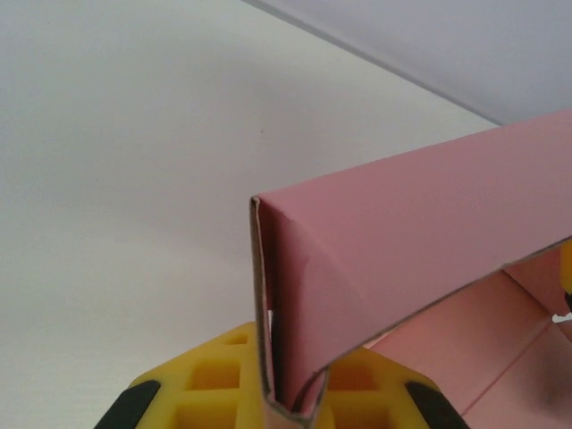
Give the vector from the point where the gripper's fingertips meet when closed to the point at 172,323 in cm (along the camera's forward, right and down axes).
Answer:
(16.6, -8.4, 4.7)

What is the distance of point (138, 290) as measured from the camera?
0.838ft

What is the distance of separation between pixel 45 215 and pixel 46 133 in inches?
2.54

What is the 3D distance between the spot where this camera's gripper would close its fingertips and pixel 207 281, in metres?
0.200

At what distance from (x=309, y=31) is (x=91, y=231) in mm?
363

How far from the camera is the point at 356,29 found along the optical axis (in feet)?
1.597

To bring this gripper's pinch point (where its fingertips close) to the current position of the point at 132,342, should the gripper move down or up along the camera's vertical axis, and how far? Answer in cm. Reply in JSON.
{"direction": "down", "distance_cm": 5.5}

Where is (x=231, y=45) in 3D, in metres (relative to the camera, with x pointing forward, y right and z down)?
(0.371, -0.054, -0.180)

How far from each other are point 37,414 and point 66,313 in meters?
0.059

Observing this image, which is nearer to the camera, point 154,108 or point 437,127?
point 154,108

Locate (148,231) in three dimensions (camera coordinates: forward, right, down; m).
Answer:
(0.272, -0.105, 0.013)

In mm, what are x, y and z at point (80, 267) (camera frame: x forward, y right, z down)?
(243, -141, 37)

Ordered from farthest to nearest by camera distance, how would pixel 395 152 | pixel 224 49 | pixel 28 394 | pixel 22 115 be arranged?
pixel 395 152, pixel 224 49, pixel 22 115, pixel 28 394

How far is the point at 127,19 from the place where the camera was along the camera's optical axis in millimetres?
321

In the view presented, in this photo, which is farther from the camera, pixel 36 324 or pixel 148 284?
pixel 148 284

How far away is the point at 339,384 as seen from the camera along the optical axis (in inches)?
2.80

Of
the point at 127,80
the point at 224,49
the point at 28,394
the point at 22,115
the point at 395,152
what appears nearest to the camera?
the point at 28,394

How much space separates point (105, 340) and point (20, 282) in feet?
0.215

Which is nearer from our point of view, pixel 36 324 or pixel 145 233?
pixel 36 324

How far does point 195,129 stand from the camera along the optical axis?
1.050 ft

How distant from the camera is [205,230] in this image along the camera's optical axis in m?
0.294

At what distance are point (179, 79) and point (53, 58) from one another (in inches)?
3.94

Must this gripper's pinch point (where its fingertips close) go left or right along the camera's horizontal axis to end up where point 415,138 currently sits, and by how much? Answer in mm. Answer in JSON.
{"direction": "right", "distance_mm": 177}

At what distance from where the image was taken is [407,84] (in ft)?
1.647

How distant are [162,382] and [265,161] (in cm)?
29.5

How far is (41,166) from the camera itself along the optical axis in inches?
9.87

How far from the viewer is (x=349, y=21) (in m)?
0.478
